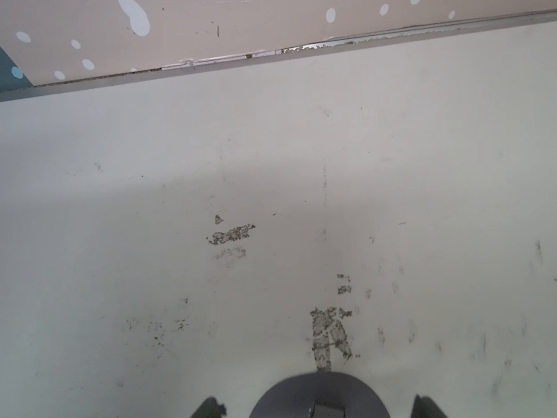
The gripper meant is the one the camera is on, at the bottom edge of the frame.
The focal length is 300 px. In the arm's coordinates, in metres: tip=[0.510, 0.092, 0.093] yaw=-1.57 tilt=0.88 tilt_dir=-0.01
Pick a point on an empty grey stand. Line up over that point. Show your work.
Empty grey stand: at (323, 395)
Where the gripper would land: (318, 401)
Offset right in the picture ≈ 0.003 m
Offset up in the picture ≈ 0.003 m
Picture right, in the arm's axes = (cos(yaw), sin(yaw)) = (cos(-1.57), sin(-1.57)) = (0.001, -1.000)
Picture up, in the arm's axes = (-sin(yaw), cos(yaw)) = (1.000, 0.001)
Move = offset right · picture right + offset up · picture up = 0.003 · (0.001, -1.000) + 0.003 · (1.000, 0.001) = (0.003, -0.003) m
Target = tip + move = (0.510, 0.092) + (0.003, -0.003) = (0.513, 0.089) m
Length of the move = √(0.003² + (-0.003)²) = 0.004 m
Already lined up (within 0.02 m)? 0.004 < 0.02, so yes
